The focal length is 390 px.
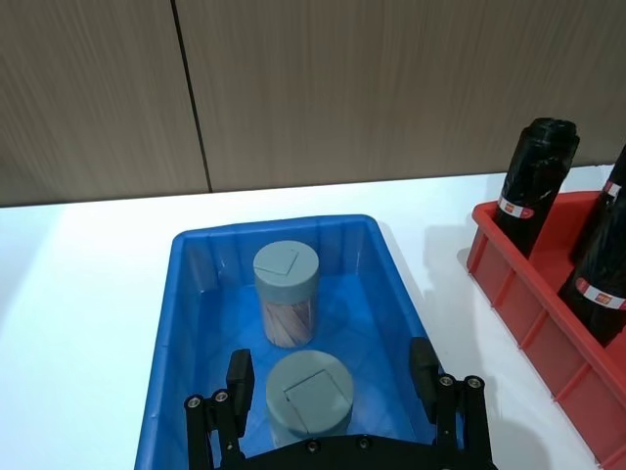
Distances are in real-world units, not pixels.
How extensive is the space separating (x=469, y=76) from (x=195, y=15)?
1.039 feet

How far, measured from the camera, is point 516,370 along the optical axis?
1.028 ft

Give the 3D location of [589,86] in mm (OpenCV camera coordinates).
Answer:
(353, -184, 491)

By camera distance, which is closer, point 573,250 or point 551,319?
point 551,319

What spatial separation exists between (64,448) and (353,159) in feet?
1.347

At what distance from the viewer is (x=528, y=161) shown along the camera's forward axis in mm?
297

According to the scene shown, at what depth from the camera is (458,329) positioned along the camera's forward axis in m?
0.344

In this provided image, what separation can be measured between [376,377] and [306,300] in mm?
86

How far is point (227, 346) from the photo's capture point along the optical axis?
317 millimetres

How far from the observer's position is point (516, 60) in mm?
455

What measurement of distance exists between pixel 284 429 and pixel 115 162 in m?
0.389

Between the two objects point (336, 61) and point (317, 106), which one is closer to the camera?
point (336, 61)

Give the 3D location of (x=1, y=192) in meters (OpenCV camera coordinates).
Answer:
(-0.378, -0.045, 0.460)

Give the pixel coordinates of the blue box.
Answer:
(173, 343)

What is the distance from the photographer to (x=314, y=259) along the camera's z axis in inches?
11.13

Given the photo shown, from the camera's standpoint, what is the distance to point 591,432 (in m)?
0.262

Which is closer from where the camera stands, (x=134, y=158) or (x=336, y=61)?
(x=336, y=61)

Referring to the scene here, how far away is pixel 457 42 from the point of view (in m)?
0.432
